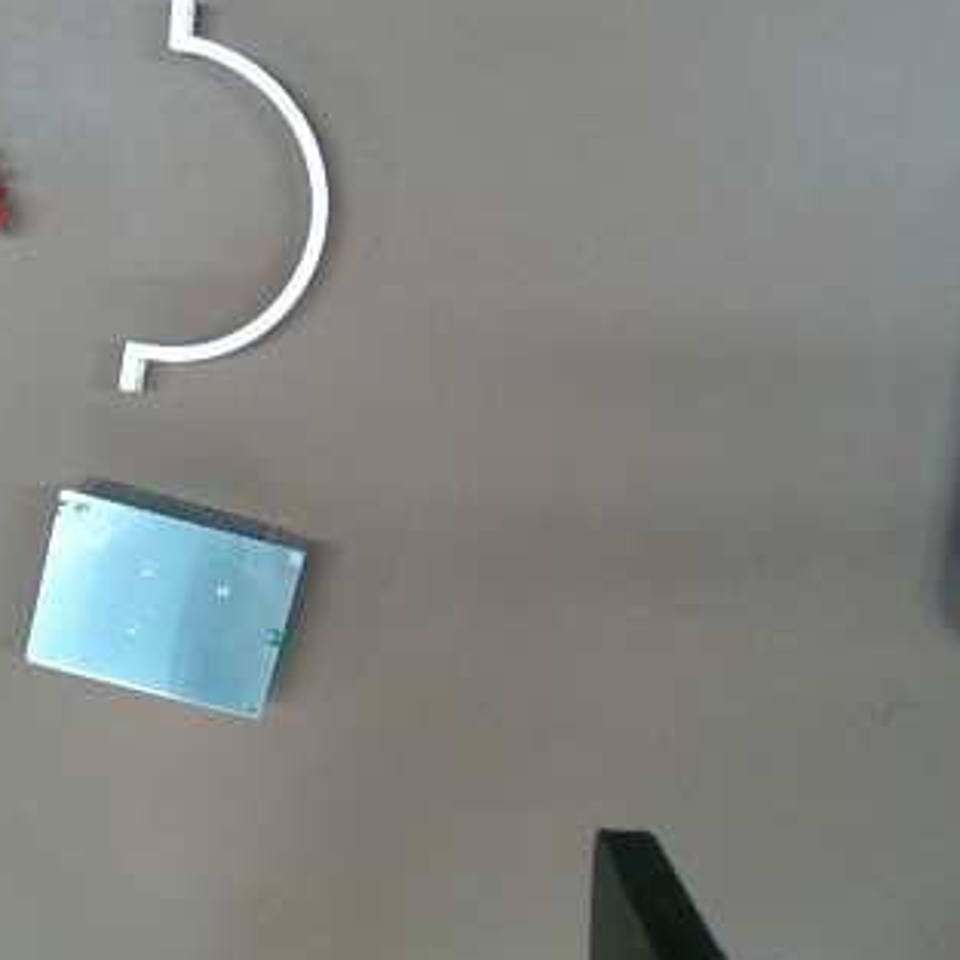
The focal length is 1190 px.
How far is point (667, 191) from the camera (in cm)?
61.2
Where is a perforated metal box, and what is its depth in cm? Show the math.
Pixel: (167, 593)
Edges: (47, 565), (285, 627)
Size in the image = √((285 − 47)² + (627 − 565)²) = 246 px
True size ≈ 12.9 cm
Distance = focal length × true size ÷ size in the image = 1190 × 12.9 ÷ 246 = 62.4 cm
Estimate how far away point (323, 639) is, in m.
0.67
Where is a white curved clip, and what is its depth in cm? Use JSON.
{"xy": [139, 354], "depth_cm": 61.4}
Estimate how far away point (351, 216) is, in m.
0.62
